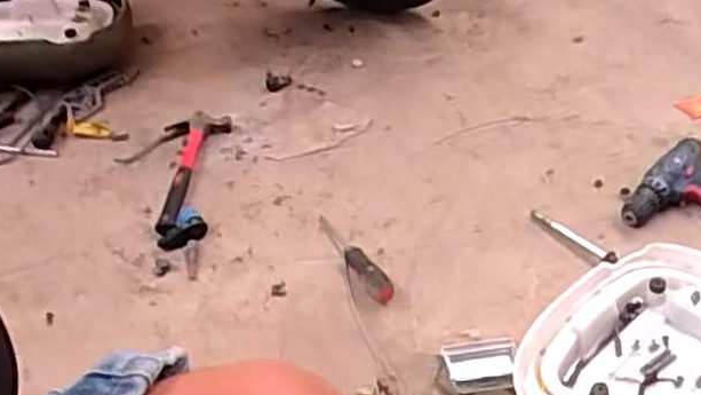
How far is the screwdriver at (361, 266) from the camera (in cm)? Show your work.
Edge pixels: (319, 216), (390, 300)
Physical size across the line of sight ≈ 14.5 cm
Size in pixels = √((390 - 319)² + (300 - 216)²) = 110 px
Focal length ≈ 820 px
Depth = focal length · physical size / size in pixels = 820 · 14.5 / 110 = 108.1 cm
